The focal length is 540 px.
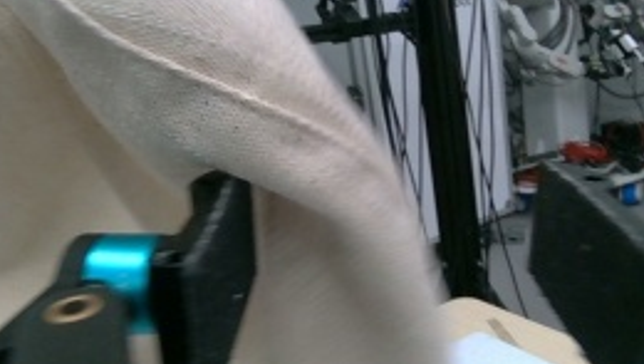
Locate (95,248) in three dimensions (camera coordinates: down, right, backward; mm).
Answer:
(9, -32, -77)

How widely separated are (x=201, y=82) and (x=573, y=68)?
115.71 inches

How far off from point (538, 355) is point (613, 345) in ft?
1.653

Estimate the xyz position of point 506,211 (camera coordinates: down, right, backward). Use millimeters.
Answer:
(142, 882, -2543)

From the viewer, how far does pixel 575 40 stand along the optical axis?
2.814m

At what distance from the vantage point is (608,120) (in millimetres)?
3318

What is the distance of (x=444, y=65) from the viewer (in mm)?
1311

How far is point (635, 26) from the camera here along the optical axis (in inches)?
111.20

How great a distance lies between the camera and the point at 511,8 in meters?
2.630

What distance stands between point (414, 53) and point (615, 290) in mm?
1325

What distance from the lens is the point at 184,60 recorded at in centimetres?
9.5

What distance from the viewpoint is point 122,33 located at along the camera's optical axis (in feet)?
0.311

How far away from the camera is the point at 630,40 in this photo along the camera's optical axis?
8.927 ft

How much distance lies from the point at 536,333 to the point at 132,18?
574 mm
